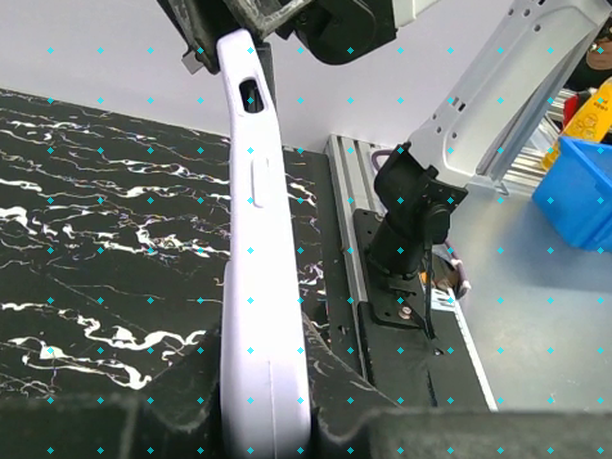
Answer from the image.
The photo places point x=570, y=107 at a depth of forty-four inches.
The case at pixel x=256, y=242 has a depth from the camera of four inches.
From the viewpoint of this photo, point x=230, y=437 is three inches away.
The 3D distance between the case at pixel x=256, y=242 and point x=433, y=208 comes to eighteen inches.
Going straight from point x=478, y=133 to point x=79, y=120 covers twenty inches.
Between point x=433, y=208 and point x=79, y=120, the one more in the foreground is point x=433, y=208.
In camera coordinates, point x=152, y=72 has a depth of thirty inches.
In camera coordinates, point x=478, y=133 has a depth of nineteen inches.
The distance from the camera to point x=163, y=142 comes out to twenty-eight inches.
